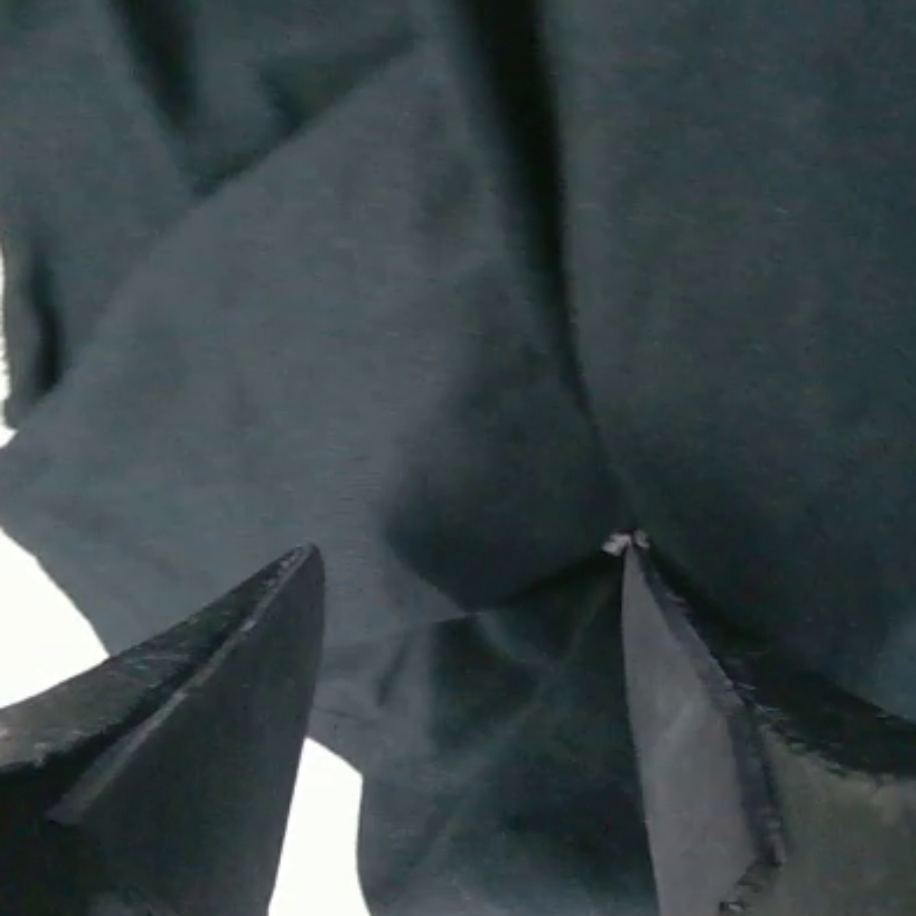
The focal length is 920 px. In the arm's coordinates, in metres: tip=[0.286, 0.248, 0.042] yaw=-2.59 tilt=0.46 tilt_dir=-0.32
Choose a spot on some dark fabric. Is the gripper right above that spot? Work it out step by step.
Dark fabric: pixel (454, 241)
Spot straight below the gripper: (487, 541)
Gap right in the image ≈ -0.003 m
Gap up in the image ≈ 0.052 m
Image right, in the arm's axes = (cos(yaw), sin(yaw)) = (cos(-2.59), sin(-2.59)) = (-0.852, -0.524)
Image up, in the arm's axes = (-sin(yaw), cos(yaw)) = (0.524, -0.852)
Move = gap right * image right + gap up * image up = -0.003 * (-0.852, -0.524) + 0.052 * (0.524, -0.852) = (0.030, -0.043) m
New position = tip + move = (0.286, 0.248) + (0.030, -0.043) = (0.316, 0.205) m
Distance to move = sqrt(0.030^2 + (-0.043)^2) = 0.052 m
Lined up (within 0.02 m)? 0.052 >= 0.02, so no
